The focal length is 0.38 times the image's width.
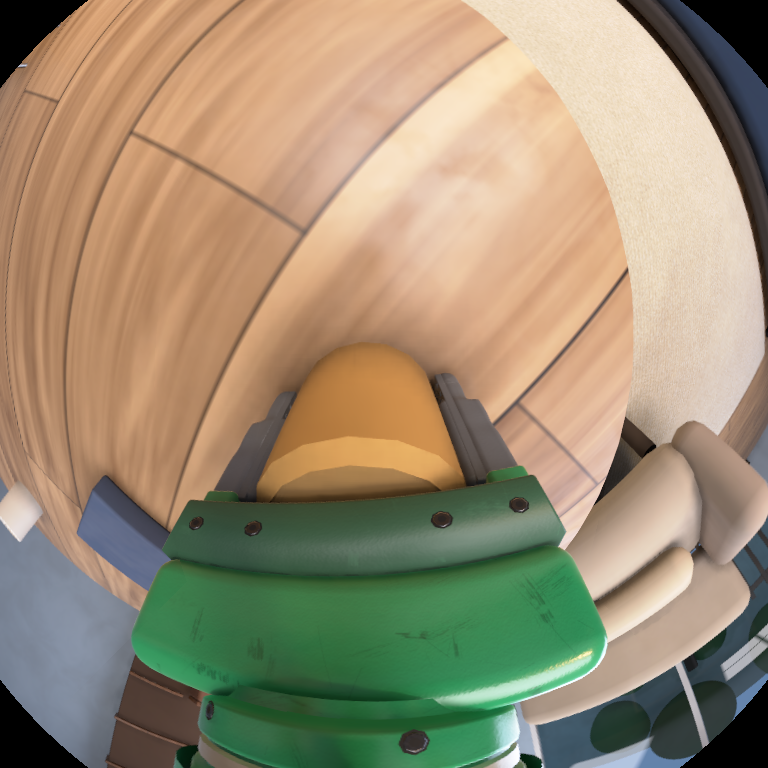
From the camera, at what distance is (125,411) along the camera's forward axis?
5.96 inches

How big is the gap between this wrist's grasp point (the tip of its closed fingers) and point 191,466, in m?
0.139

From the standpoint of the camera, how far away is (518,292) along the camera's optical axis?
0.420 ft

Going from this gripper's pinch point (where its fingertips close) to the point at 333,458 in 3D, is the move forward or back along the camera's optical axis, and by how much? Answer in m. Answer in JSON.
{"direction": "back", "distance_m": 0.084}

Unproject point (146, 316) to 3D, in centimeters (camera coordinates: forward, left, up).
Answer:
(12.5, 13.5, 3.8)

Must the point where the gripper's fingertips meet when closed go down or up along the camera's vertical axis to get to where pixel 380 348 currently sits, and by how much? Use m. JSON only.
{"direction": "up", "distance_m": 0.028}

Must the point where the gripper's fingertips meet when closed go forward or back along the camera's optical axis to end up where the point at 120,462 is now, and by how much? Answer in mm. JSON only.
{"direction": "forward", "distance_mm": 21}

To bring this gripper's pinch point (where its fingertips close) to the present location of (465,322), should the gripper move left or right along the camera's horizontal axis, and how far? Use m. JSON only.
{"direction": "right", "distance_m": 0.048}

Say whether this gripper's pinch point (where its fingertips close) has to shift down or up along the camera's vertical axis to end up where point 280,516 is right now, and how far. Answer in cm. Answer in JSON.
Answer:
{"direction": "down", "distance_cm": 2.0}

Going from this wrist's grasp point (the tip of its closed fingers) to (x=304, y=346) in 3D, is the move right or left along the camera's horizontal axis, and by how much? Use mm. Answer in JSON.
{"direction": "left", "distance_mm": 30}

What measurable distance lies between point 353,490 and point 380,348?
0.075 m

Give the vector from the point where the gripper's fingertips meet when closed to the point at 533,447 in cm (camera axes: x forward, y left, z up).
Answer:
(1.8, -10.7, -3.0)

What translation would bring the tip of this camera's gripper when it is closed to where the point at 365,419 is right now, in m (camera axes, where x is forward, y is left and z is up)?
(-0.075, -0.004, 0.002)

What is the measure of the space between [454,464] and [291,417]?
0.179 ft

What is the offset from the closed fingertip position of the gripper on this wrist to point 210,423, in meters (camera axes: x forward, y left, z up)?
(0.003, 0.097, -0.013)

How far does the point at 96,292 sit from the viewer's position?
11.4 centimetres

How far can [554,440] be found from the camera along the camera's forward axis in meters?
0.170

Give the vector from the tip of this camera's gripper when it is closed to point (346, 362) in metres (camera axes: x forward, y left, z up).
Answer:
(-0.036, 0.006, 0.020)

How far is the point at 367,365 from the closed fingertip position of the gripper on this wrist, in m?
0.045

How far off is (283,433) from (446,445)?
51 millimetres
